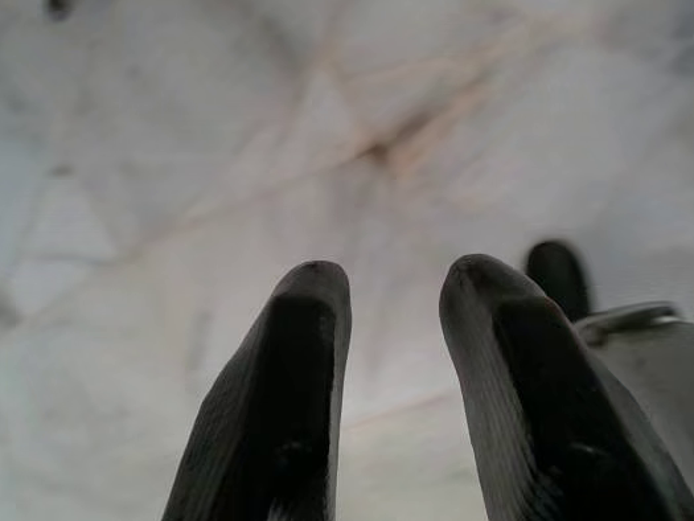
Prompt: Depth estimate for the point at (33,323), please. Report lengths in centimeters. Roughly is fine. Just the number.
Response: 82

Prompt: Could you estimate how far the point at (24,118) is from the camera? Report lengths in centimeters. Roughly is fine. Just the number.
Response: 81

Prompt: depth from camera for the point at (4,57)
Report lengths in centimeters. Roughly is fine. Just the number.
Response: 81

Prompt: Based on this photo, what's the distance between the point at (423,200) and the point at (33,323)? Report lengths in centimeters. Roughly is fine. Just the number.
Response: 61

Prompt: If I'm looking through this camera, how far away is the point at (423,200)? Report lengths in centimeters. Roughly is fine. Just the number.
Response: 67

Prompt: Range to the point at (366,189)? Report lengths in centimeters. Roughly is fine. Just the number.
Response: 69

Prompt: Distance of the point at (62,85) from the lens? Report lengths in centimeters. Roughly is fine. Just the number.
Response: 80

